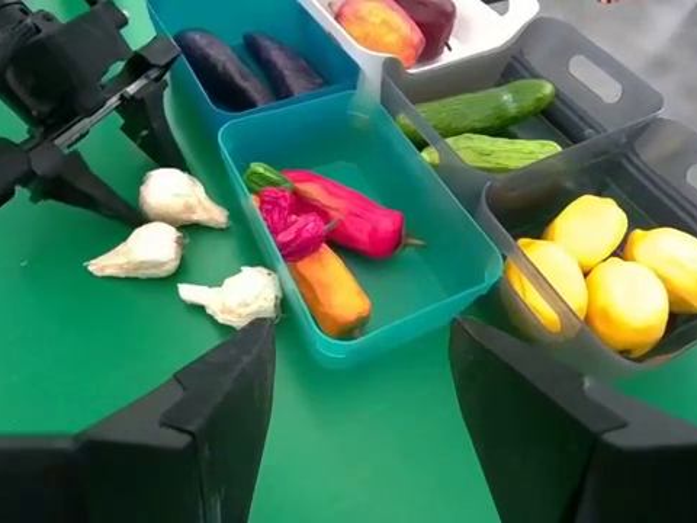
Question: Find: distance between gripper tips and the bulbs at [141, 250].
Answer: 24.9 centimeters

